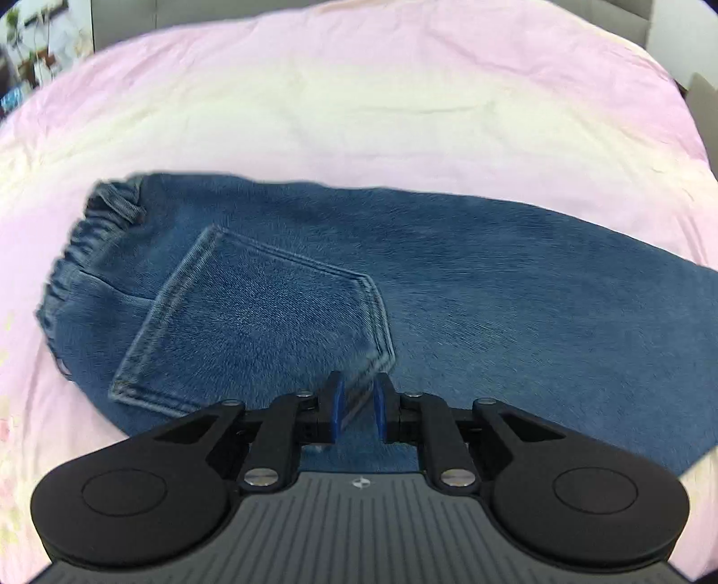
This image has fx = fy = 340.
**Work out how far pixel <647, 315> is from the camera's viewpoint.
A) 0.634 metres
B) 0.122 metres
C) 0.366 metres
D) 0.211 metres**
D)

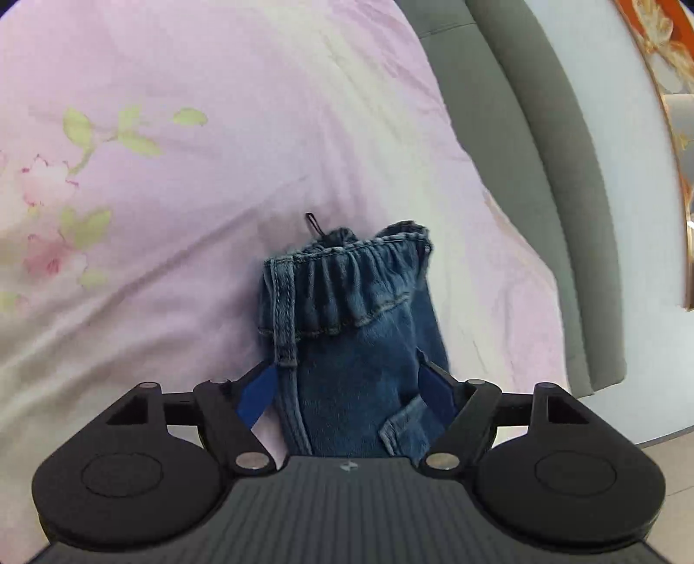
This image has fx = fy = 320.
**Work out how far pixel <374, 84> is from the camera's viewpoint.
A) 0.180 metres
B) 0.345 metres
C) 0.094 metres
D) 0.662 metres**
B)

